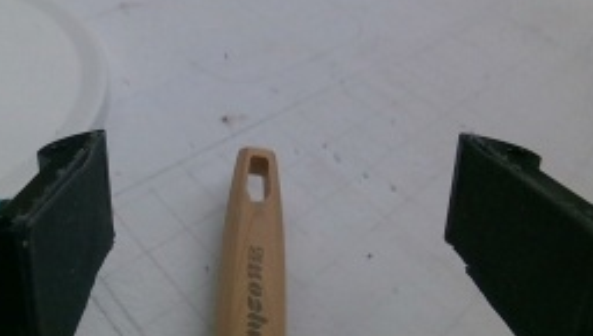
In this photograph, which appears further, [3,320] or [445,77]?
[445,77]

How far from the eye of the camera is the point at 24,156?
0.629ft

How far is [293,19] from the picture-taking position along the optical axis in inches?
13.66

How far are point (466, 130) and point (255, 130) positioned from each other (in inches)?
5.00

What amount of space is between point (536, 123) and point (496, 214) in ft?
0.866

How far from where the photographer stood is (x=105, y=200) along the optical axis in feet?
0.305

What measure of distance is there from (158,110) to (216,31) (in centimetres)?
8.8

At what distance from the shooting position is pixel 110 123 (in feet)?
0.761

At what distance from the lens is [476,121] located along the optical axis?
31.2 centimetres

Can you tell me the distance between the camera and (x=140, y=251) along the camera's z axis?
0.623ft

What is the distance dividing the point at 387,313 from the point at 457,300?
0.033 metres

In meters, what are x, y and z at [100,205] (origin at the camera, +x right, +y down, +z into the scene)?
(-0.036, 0.007, 0.090)

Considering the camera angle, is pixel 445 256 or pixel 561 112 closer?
pixel 445 256

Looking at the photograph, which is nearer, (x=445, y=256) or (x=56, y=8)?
(x=445, y=256)

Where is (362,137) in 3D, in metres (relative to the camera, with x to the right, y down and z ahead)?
(0.034, -0.016, 0.274)

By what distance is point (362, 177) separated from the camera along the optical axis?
0.253m

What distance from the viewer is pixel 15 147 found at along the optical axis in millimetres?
194

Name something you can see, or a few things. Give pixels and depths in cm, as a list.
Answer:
- handle (251,288): 16.6 cm
